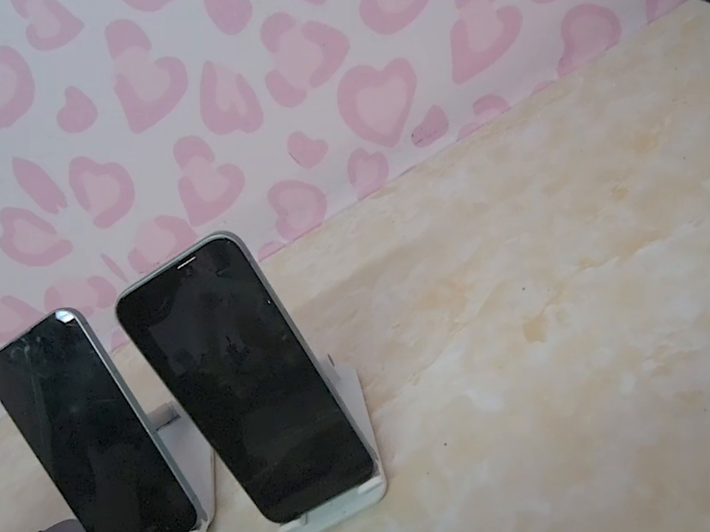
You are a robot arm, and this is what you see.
Operator: Compared with the spot now at the image centre, does the phone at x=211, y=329 slip out of the picture later or earlier when the camera turns left? Answer in JSON.
Robot: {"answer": "later"}
Operator: Measured horizontally, which side edge of the photo is a shorter distance from the phone: right or left? Answer in JSON.
Robot: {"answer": "left"}
